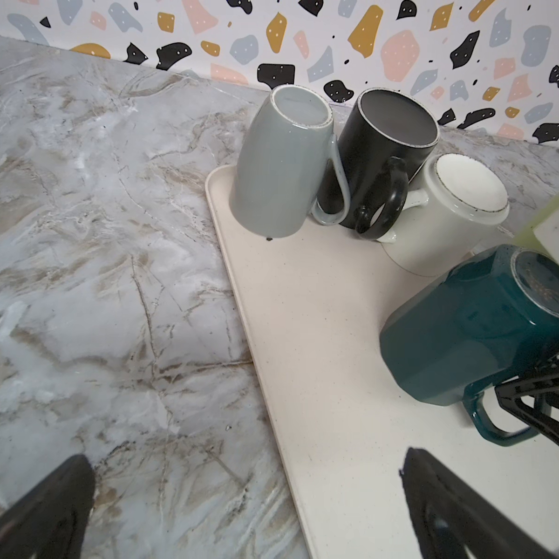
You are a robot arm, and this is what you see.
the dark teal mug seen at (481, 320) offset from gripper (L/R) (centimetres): 13.5 right
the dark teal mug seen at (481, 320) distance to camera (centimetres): 18.3
